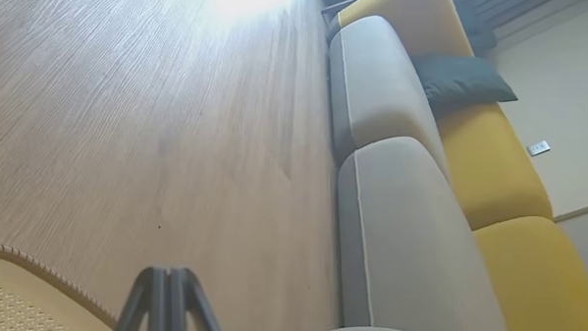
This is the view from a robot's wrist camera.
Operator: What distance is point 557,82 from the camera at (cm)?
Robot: 323.5 centimeters.
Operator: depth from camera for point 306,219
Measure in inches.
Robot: 59.7 inches.
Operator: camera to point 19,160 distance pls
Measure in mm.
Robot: 601 millimeters.
